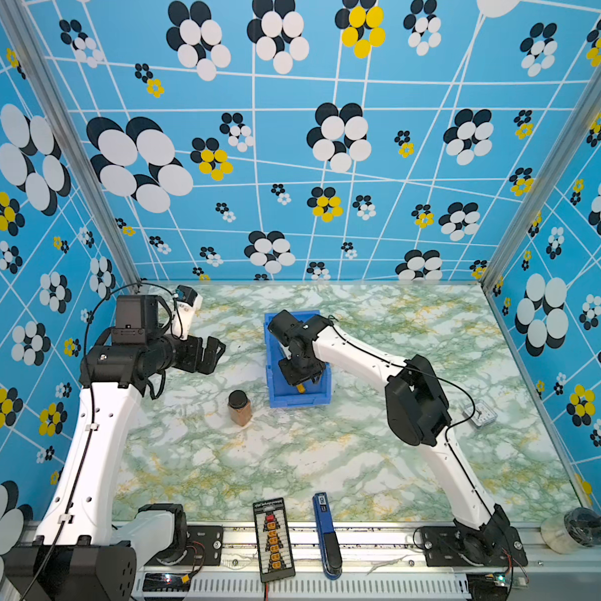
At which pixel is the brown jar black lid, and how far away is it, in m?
(240, 405), 0.849 m
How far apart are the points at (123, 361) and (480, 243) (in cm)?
107.4
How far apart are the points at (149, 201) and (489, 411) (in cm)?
105.6
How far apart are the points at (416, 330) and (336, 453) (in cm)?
45.2
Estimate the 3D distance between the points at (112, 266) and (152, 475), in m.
0.64
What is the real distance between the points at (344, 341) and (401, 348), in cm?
44.8
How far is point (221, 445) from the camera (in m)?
0.89
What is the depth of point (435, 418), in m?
0.61
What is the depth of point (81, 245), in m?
0.98
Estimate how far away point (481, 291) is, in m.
1.20
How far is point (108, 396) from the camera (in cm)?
46.2
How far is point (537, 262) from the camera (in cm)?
101.0
